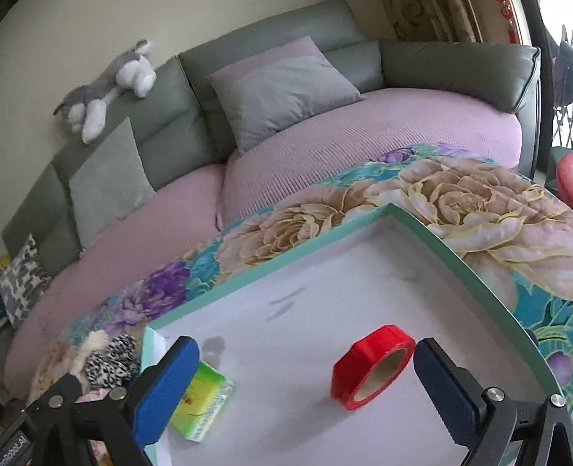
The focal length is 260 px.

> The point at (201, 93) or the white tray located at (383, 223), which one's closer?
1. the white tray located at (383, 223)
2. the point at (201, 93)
1
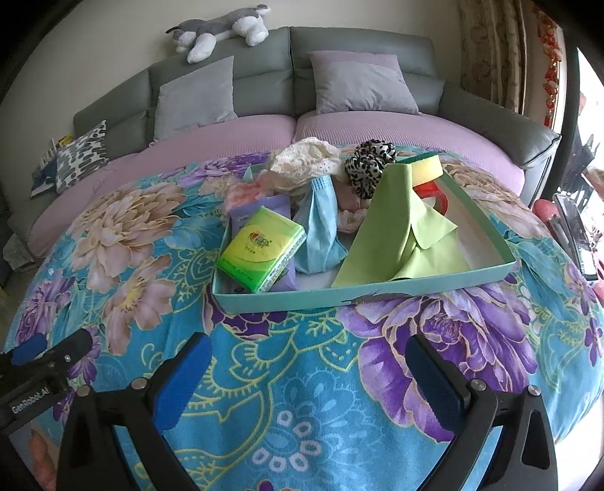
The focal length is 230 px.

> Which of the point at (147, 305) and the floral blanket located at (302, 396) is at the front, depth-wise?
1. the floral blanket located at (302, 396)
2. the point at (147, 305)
1
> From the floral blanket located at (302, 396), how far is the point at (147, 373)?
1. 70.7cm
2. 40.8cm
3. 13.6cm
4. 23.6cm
3
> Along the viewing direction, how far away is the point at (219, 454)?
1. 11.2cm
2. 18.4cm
1
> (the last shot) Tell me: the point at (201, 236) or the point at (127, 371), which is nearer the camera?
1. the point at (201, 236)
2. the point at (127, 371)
2
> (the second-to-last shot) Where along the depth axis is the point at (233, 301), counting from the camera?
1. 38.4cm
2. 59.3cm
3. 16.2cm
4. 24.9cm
4
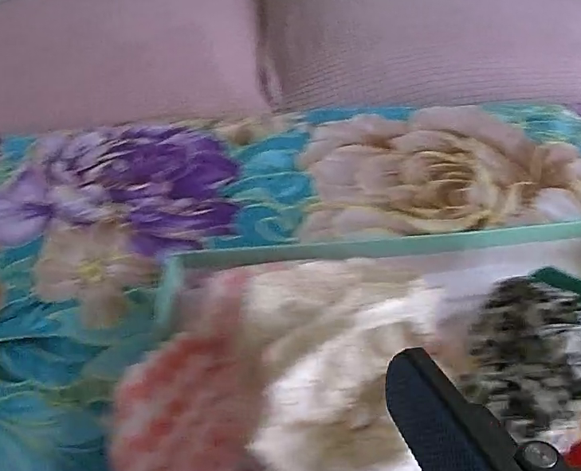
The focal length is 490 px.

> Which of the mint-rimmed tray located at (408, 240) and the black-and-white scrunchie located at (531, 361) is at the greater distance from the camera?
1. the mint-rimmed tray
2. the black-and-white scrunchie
1
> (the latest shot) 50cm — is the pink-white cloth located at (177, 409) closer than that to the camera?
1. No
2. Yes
2
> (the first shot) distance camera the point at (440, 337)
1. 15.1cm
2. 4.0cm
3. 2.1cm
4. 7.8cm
1
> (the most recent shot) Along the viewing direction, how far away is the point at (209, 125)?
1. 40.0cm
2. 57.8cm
1
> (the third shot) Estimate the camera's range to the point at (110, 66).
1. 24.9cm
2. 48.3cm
2
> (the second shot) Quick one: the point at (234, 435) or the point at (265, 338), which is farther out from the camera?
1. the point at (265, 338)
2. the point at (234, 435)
1
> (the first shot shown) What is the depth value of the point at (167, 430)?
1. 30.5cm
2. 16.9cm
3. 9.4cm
2
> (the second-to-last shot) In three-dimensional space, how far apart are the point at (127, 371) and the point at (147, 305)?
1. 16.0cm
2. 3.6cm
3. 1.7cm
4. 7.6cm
4
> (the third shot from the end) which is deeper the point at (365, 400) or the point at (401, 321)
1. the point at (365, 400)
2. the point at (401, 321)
2
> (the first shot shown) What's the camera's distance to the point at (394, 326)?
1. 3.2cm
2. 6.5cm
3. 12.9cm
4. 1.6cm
3
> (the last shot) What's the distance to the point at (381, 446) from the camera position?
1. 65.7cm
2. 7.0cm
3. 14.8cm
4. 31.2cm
3
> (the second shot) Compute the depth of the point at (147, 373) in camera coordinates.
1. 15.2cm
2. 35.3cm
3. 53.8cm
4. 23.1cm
1
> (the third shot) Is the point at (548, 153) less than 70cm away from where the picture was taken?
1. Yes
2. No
1
